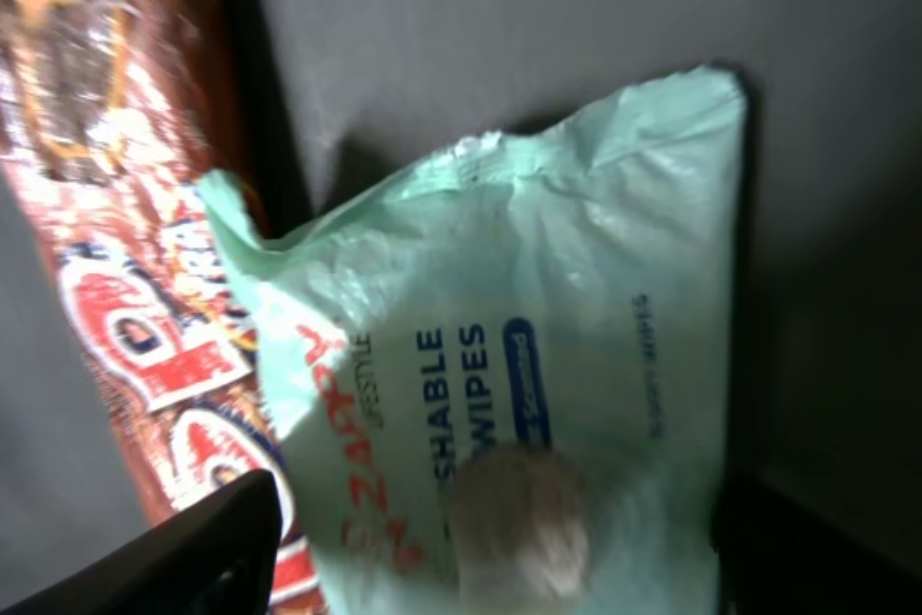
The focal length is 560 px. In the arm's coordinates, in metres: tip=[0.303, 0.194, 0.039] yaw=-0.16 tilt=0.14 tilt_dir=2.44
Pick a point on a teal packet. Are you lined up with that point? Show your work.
Teal packet: pixel (492, 308)
Spot straight below the gripper: (488, 504)
Gap right in the image ≈ 0.000 m
Gap up in the image ≈ 0.036 m
Image right, in the arm's axes = (cos(yaw), sin(yaw)) = (cos(-0.16), sin(-0.16)) = (0.987, -0.159)
Image up, in the arm's axes = (-sin(yaw), cos(yaw)) = (0.159, 0.987)
Move = gap right × image right + gap up × image up = 0.000 × (0.987, -0.159) + 0.036 × (0.159, 0.987) = (0.006, 0.036) m
Target = tip + move = (0.303, 0.194) + (0.006, 0.036) = (0.309, 0.230) m
Distance to move = √(0.006² + 0.036²) = 0.036 m
Lined up (within 0.02 m)? 0.036 ≥ 0.02, so no
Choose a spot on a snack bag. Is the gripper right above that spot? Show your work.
Snack bag: pixel (98, 82)
Spot straight below the gripper: (488, 504)
Gap right in the image ≈ -0.062 m
Gap up in the image ≈ 0.067 m
Image right, in the arm's axes = (cos(yaw), sin(yaw)) = (cos(-0.16), sin(-0.16)) = (0.987, -0.159)
Image up, in the arm's axes = (-sin(yaw), cos(yaw)) = (0.159, 0.987)
Move = gap right × image right + gap up × image up = -0.062 × (0.987, -0.159) + 0.067 × (0.159, 0.987) = (-0.051, 0.076) m
Target = tip + move = (0.303, 0.194) + (-0.051, 0.076) = (0.252, 0.270) m
Distance to move = √((-0.051)² + 0.076²) = 0.092 m
Lined up (within 0.02 m)? 0.092 ≥ 0.02, so no
